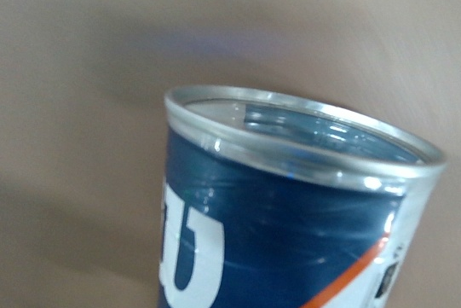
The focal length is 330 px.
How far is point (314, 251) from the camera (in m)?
0.085
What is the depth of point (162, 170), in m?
0.146
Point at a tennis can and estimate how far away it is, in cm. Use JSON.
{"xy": [289, 258], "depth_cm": 8.3}
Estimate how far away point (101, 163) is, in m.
0.147
